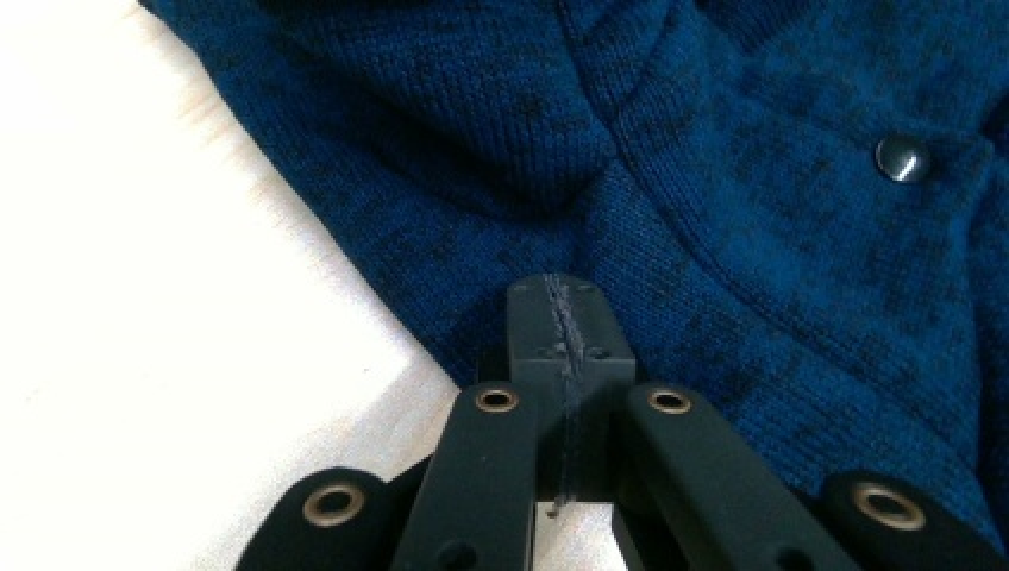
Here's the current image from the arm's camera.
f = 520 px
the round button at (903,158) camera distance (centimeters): 13
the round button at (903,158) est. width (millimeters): 14
